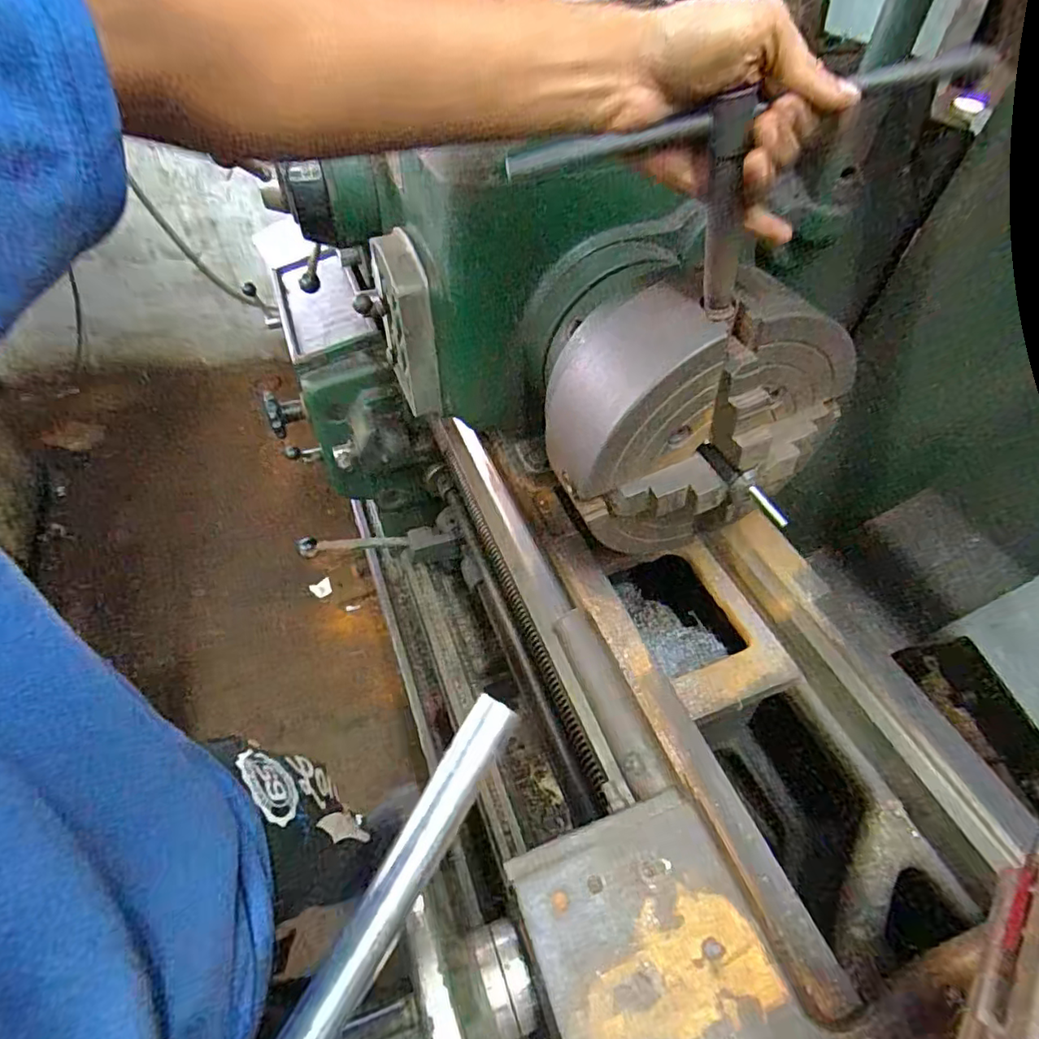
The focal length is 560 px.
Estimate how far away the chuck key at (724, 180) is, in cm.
33.9
